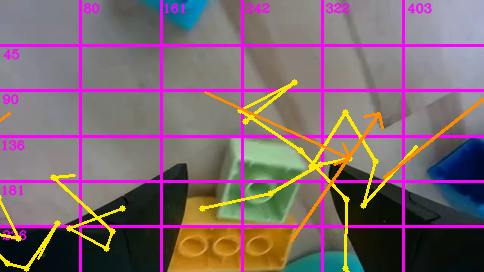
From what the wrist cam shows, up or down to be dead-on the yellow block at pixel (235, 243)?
Down
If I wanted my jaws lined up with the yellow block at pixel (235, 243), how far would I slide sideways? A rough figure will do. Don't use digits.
Thirteen millimetres to the left
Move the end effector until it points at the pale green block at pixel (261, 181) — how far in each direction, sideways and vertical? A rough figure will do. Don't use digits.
One millimetre to the left / two millimetres down
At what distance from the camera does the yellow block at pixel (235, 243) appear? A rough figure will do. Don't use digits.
One hundred twenty millimetres
